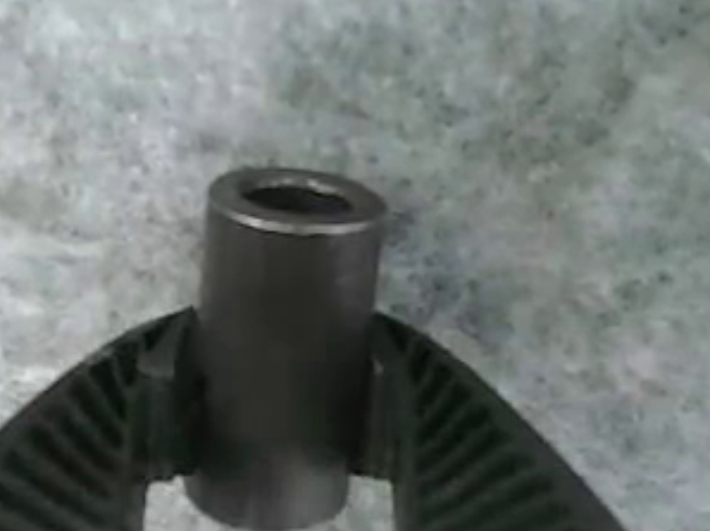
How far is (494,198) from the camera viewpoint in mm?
126

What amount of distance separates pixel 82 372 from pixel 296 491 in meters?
0.03

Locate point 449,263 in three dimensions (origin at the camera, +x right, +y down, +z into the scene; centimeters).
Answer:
(1.1, 0.0, 12.9)

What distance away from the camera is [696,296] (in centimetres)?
13.1

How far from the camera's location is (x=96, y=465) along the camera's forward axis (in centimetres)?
10.1

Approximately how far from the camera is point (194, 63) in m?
0.12

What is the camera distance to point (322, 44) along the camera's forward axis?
12.0 cm

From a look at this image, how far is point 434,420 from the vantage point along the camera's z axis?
110mm

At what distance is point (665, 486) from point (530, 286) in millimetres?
33

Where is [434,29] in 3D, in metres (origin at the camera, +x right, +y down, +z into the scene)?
(0.009, -0.027, 0.120)

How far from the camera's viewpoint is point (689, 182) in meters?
0.13

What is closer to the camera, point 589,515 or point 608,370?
point 589,515

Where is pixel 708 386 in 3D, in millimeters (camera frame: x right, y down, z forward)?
(44, 15, 135)

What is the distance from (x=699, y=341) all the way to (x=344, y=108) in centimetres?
5.2

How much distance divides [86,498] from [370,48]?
0.06 meters

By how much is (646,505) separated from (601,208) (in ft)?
0.13

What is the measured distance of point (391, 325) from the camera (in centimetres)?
12.4

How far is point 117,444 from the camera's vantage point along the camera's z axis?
104 millimetres

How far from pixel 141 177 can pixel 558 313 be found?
53 millimetres
